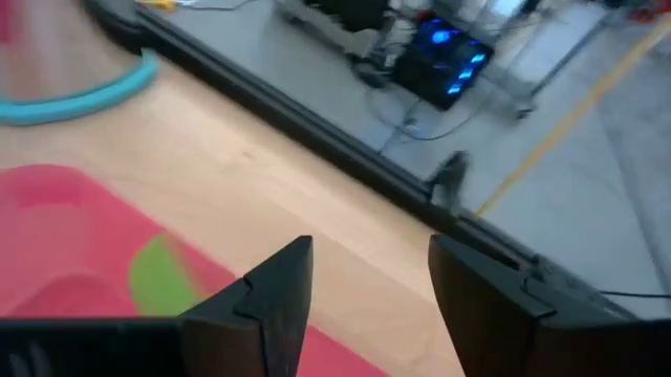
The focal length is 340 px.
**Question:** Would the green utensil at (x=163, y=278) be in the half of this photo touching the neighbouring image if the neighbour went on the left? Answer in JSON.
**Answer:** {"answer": "yes"}

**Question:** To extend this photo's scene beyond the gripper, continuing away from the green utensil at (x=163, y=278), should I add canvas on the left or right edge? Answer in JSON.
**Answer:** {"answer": "right"}

